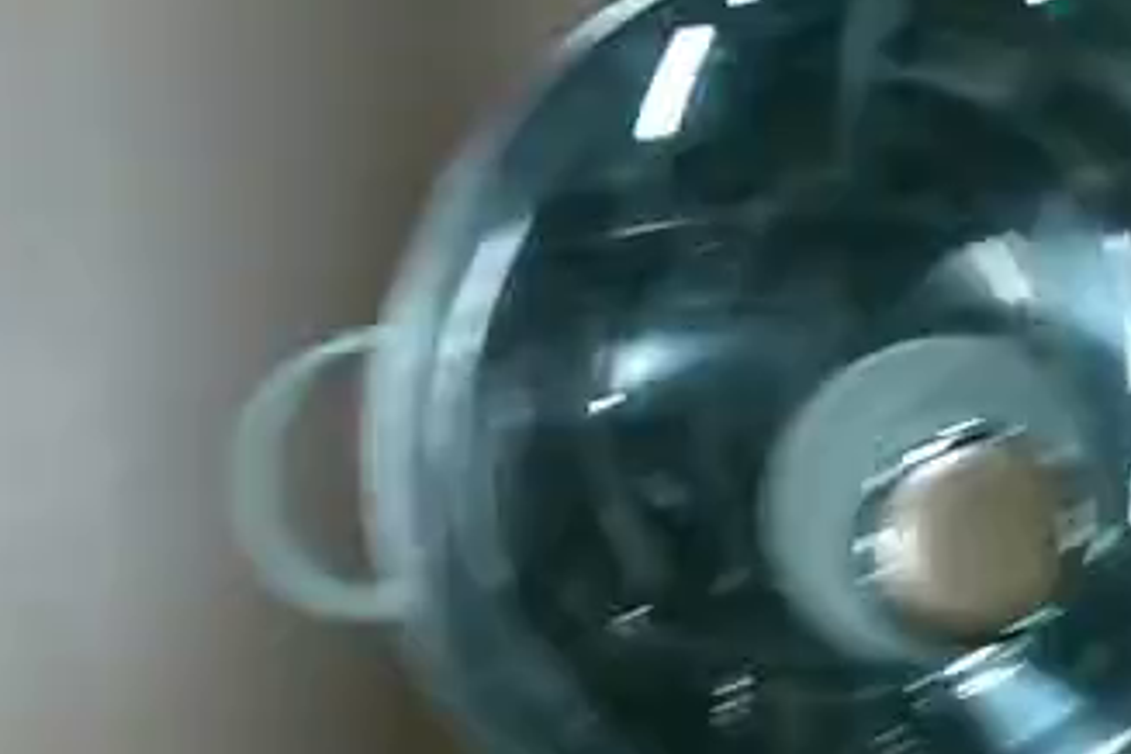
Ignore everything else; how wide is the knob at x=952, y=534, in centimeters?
3.7

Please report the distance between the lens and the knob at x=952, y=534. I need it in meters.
0.243

